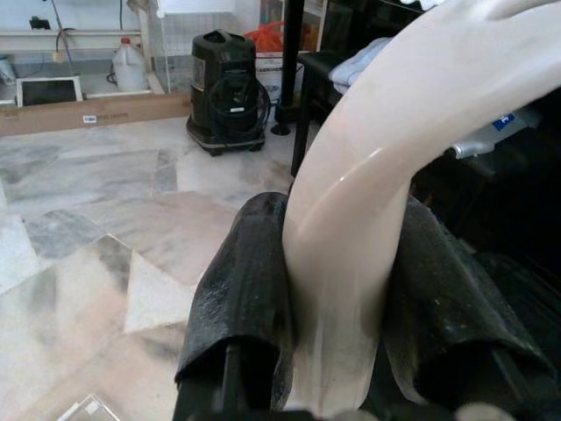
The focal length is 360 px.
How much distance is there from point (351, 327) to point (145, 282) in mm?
927

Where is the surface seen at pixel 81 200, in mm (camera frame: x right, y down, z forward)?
(-628, -15, 1118)

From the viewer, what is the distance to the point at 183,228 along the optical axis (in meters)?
1.059

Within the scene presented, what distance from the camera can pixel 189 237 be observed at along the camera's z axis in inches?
40.76

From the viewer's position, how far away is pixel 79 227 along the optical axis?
1.029 m

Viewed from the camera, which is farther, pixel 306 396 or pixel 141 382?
pixel 141 382

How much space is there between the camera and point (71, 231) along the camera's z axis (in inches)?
39.95

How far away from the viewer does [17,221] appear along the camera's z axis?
1027 mm

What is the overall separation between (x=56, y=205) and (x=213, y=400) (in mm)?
1229

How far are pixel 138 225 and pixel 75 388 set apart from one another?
461mm

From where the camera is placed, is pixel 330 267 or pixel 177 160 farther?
pixel 177 160

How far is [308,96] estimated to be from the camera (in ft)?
3.625

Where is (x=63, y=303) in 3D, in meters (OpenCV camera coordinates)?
(-0.518, 0.235, 0.845)

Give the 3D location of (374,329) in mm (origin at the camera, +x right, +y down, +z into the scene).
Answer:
(19, 24, 70)

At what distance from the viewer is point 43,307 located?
2.734ft

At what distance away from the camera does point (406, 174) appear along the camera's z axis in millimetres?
61

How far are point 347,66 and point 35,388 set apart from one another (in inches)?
37.62

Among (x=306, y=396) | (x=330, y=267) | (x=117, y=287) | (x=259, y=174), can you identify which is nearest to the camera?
(x=330, y=267)

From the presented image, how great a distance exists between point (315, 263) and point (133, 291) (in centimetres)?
92.5

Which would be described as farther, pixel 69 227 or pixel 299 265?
pixel 69 227

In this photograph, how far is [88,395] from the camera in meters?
0.699

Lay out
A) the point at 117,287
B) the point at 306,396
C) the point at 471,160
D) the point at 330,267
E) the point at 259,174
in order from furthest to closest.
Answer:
the point at 259,174, the point at 117,287, the point at 471,160, the point at 306,396, the point at 330,267

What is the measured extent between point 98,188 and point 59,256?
0.300m
